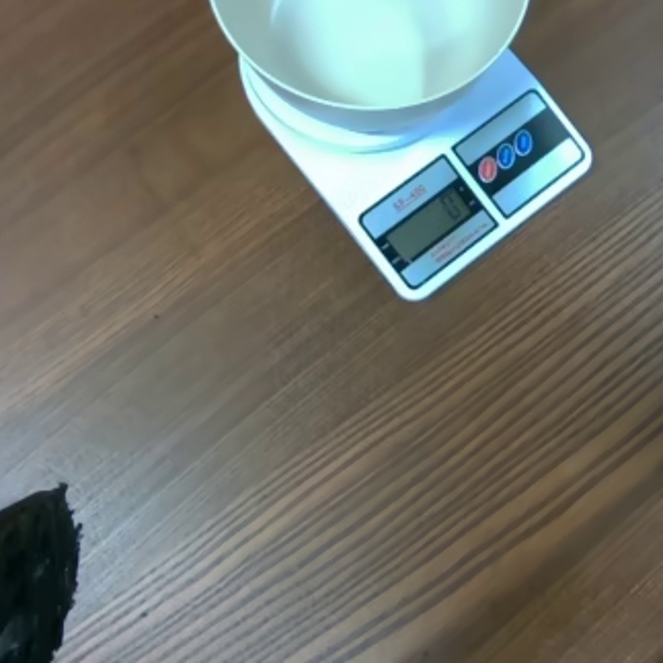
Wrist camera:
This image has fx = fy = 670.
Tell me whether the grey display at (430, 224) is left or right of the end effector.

right

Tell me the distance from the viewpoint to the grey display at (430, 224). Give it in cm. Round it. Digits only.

40

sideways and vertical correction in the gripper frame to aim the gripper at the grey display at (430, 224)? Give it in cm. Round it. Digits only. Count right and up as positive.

[2, -7]

